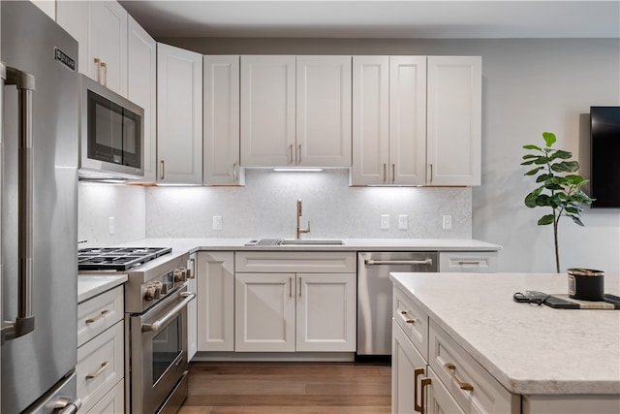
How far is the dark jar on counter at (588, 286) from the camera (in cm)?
126.0
